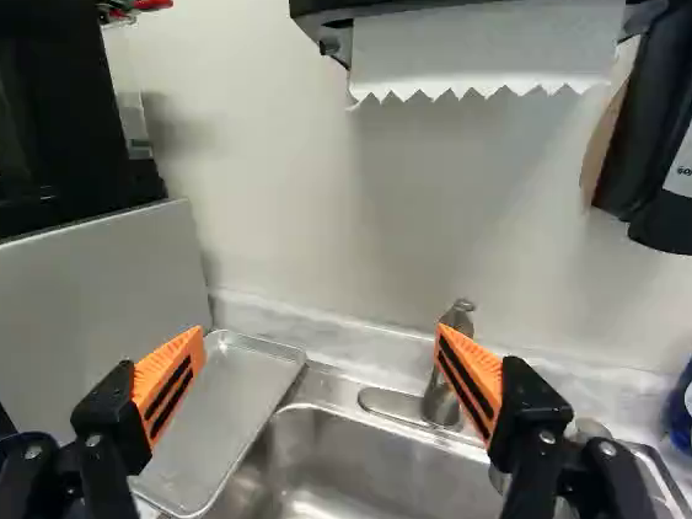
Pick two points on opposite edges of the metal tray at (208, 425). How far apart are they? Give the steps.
Physical span ≈ 32.5 cm
Endpoints: (158, 506), (261, 340)
Span in pixels = √((261 - 158)² + (506 - 340)²) = 195 px
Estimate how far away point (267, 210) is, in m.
0.582
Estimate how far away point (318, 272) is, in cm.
59.1
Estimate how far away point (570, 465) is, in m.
0.101
